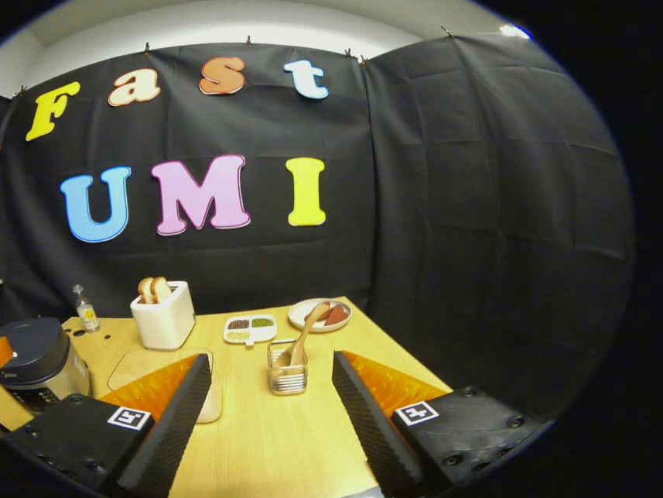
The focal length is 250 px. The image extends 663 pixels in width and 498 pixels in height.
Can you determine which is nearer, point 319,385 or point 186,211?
point 319,385

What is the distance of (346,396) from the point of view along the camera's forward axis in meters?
0.109

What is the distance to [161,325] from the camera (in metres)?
0.503

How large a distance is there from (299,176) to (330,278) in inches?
20.68

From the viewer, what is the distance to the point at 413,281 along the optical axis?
1.098m

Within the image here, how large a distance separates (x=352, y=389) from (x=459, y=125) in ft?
3.910

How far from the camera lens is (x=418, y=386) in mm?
96

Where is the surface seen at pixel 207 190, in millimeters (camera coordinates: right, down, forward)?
(-445, -246, 807)

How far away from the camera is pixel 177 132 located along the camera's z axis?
706mm

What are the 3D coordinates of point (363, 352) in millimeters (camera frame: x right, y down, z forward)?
(97, 298, 589)

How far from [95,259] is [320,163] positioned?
1041 mm

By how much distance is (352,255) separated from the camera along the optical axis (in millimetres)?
1166

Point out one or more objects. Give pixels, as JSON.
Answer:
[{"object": "wire chopstick holder", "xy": [287, 372]}]

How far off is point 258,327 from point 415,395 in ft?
2.247

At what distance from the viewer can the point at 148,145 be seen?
26.06 inches

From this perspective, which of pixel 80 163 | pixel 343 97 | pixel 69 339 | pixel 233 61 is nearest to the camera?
pixel 69 339

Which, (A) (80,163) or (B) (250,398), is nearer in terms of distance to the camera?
(B) (250,398)

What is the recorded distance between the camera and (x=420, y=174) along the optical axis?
104.8 cm
